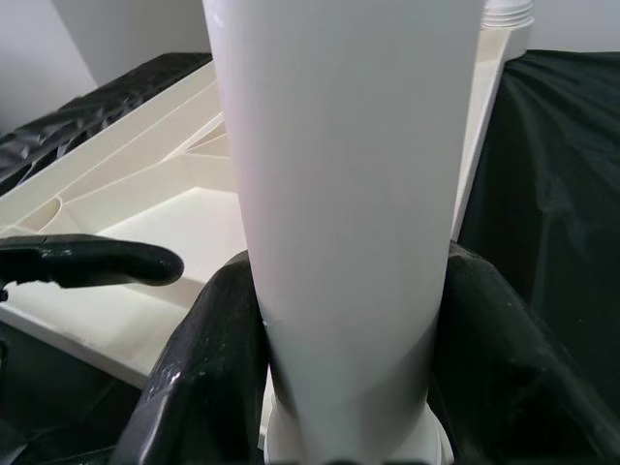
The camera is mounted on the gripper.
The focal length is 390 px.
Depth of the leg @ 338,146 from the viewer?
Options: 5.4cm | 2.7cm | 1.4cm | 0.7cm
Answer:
5.4cm
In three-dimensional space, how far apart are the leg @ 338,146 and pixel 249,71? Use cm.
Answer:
1.6cm
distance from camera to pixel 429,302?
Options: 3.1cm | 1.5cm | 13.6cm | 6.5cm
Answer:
6.5cm
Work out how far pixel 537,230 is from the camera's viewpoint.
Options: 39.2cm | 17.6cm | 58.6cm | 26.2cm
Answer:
26.2cm
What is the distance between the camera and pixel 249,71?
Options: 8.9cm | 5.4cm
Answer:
5.4cm
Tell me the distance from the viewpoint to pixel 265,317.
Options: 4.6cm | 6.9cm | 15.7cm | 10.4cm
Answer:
6.9cm
